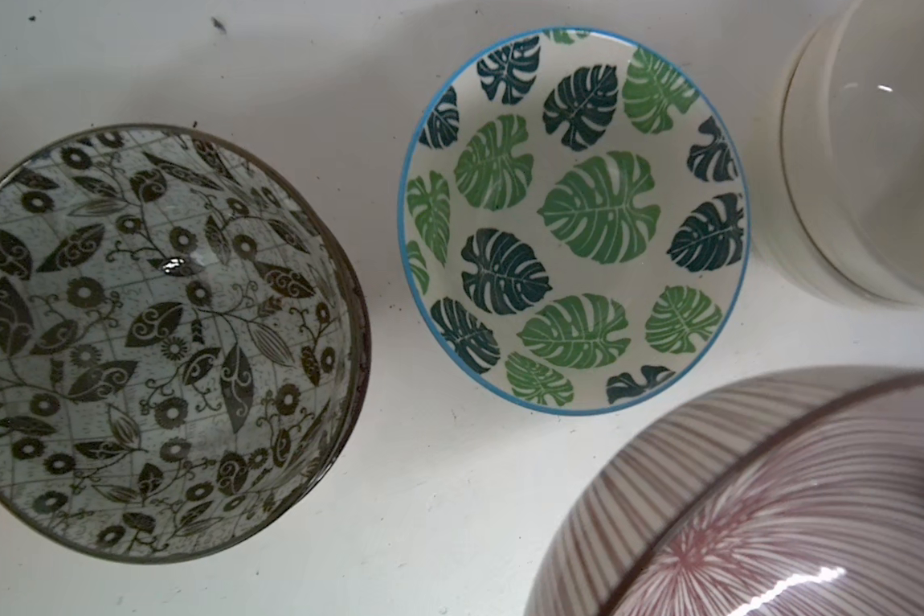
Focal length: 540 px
How wide must the gripper open to fit around the green bowl at pixel (571, 219)? In cm, please. Roughly is fine. Tell me briefly.
=> Edge to edge, the green bowl at pixel (571, 219) spans 12 centimetres.
Depth estimate for the striped bowl at pixel (796, 594), please. In cm, please. Roughly is fine. Tell me briefly.
=> In camera coordinates, the striped bowl at pixel (796, 594) has a depth of 13 centimetres.
